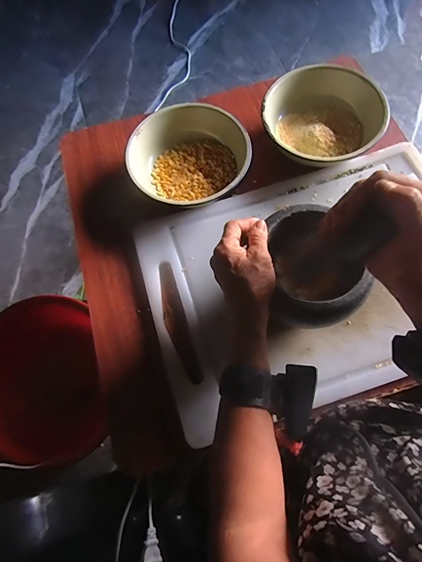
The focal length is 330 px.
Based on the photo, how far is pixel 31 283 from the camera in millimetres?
939

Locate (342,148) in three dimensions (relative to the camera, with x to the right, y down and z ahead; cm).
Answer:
(21.9, -22.0, 55.1)

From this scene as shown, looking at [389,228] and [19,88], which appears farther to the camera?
[19,88]

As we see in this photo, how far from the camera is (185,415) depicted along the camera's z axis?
16.32 inches

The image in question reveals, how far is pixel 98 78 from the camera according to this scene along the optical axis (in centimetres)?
123.9

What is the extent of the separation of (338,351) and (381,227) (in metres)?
0.223

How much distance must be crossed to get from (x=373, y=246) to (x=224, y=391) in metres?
0.193

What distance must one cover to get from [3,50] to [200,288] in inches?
60.41

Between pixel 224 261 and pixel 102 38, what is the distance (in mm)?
1479

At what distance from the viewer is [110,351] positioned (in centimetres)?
45.7

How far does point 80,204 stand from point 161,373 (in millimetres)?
301

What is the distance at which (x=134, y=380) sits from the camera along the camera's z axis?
43.7 centimetres

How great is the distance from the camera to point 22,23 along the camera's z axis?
1.379 meters

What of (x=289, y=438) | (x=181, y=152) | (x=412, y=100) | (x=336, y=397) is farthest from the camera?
(x=412, y=100)

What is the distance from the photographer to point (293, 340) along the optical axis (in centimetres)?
44.0

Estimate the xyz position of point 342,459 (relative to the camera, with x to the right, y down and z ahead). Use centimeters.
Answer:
(12.4, 16.9, 31.3)

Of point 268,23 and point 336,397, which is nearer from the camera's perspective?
point 336,397

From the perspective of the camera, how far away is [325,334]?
44.8 centimetres

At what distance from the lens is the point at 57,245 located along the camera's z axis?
1.045m

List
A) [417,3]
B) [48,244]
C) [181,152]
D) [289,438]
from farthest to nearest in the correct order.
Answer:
1. [417,3]
2. [48,244]
3. [181,152]
4. [289,438]

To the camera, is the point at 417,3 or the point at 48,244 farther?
the point at 417,3

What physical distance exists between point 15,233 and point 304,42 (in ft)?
4.352

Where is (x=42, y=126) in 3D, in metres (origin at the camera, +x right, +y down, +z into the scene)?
(-0.606, -0.557, 1.193)
